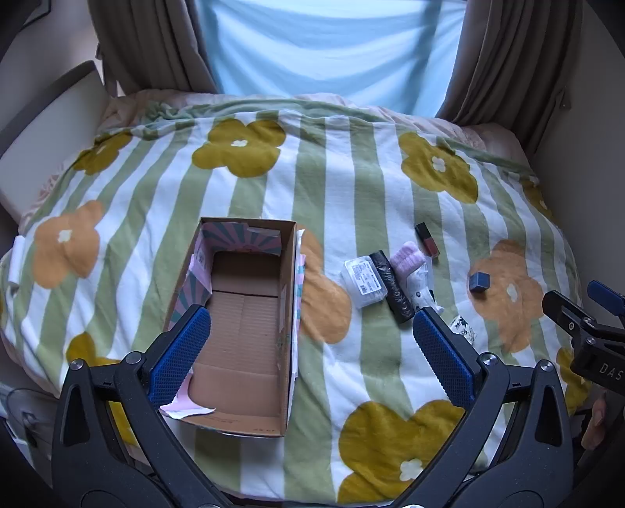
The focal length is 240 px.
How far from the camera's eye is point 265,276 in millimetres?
433

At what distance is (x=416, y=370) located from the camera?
353 mm

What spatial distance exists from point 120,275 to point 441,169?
2.758 feet

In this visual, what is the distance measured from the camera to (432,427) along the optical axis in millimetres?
253

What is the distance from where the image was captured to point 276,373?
13.13 inches

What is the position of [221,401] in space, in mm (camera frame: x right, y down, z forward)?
(-141, 251, 290)

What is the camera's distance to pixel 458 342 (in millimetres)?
75

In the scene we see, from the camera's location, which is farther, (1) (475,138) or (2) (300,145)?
(1) (475,138)

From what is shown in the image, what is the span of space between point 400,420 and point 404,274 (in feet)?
0.866

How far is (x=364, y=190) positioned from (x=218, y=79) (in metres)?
0.879

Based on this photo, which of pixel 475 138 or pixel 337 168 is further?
pixel 475 138

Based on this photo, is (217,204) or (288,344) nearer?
(288,344)

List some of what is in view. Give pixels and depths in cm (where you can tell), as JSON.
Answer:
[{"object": "headboard", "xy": [42, 133]}, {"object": "clear plastic case", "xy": [365, 281]}, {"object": "black roll", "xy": [393, 287], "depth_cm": 42.9}, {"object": "lip gloss tube", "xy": [427, 239], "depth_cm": 48.6}, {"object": "small blue box", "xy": [479, 282], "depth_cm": 42.9}, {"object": "open empty cardboard box", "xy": [241, 321], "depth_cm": 38.4}]

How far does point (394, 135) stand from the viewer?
2.166 feet

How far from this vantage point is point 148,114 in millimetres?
706

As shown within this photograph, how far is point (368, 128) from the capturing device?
2.184ft

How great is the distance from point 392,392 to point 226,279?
35.1cm

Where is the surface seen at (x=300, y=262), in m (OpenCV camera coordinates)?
(-0.022, 0.044, 0.448)
